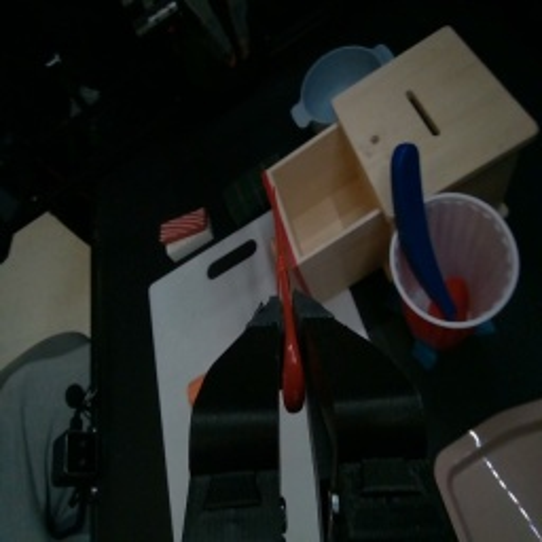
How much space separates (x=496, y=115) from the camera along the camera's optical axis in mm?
330

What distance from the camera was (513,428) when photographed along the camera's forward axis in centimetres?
32.4

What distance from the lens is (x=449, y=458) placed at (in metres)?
0.331

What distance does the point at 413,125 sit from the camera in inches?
13.96

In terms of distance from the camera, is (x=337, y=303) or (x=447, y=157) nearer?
(x=447, y=157)

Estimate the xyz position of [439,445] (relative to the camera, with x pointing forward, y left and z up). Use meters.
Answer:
(0.341, -0.172, -0.137)

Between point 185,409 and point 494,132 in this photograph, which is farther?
point 185,409

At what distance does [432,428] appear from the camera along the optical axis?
13.66 inches

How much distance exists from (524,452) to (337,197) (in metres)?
0.296

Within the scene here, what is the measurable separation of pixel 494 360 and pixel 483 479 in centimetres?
9.2

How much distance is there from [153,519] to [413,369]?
12.80 inches

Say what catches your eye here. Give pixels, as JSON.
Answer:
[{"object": "white cutting board", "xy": [221, 318]}, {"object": "knife", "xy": [282, 276]}]

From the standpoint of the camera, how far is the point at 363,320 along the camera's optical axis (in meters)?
0.409

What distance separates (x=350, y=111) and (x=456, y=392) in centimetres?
26.2

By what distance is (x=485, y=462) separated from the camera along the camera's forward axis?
32.6 cm

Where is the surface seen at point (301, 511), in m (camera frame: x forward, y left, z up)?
(0.348, -0.030, -0.191)

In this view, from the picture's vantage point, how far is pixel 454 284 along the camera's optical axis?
36.1 centimetres
